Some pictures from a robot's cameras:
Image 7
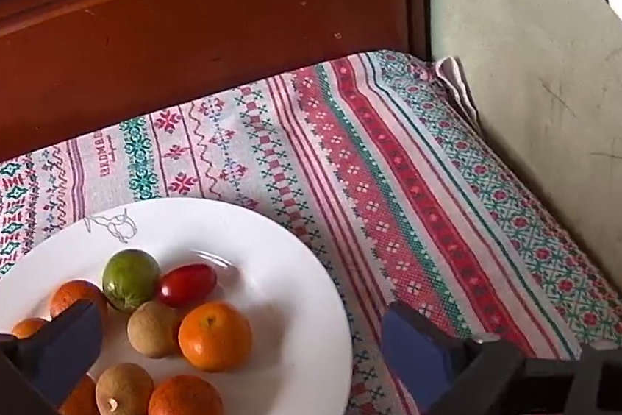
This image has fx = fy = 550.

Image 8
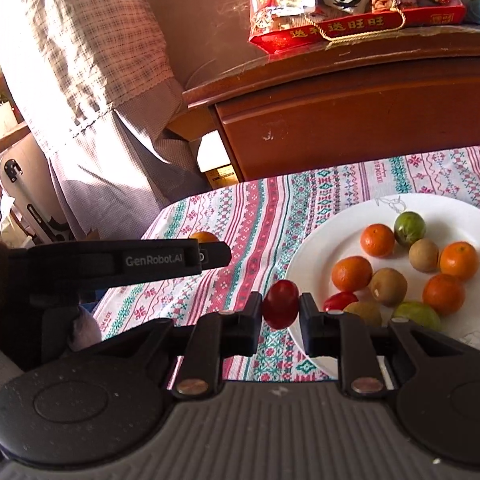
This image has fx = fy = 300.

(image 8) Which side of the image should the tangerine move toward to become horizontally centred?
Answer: Left.
